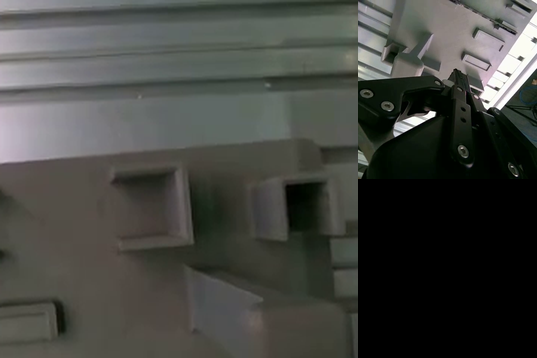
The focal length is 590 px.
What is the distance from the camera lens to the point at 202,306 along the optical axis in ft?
0.903

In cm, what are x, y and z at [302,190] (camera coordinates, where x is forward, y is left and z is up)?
(29.6, -5.8, -0.6)

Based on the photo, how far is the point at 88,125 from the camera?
11.95 inches

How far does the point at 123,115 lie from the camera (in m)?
0.307

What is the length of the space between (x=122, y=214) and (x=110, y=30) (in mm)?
97

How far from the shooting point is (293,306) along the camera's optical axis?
0.553ft

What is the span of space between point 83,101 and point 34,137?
1.24 inches

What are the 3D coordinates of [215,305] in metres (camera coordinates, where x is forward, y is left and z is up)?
(0.243, -0.015, -0.052)

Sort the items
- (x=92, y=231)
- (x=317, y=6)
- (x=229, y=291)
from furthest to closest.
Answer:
(x=317, y=6)
(x=92, y=231)
(x=229, y=291)

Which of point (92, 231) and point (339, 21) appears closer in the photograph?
point (92, 231)

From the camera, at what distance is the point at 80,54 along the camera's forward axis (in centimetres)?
30.7

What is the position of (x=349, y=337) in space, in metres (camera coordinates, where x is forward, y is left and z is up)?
(0.169, -0.047, -0.044)

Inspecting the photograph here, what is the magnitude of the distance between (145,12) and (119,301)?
0.151 metres

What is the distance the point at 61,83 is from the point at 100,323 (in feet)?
0.409

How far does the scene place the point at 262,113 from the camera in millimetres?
319

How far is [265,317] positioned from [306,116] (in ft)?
0.584

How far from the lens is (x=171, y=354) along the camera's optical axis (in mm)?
297

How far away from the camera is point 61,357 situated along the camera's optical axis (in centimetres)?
28.8

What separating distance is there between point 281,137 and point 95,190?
102 millimetres

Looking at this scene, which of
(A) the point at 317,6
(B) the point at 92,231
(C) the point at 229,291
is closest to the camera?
(C) the point at 229,291

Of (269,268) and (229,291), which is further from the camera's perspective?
(269,268)

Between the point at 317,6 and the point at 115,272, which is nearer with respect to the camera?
the point at 115,272

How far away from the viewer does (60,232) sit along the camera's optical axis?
0.292 meters
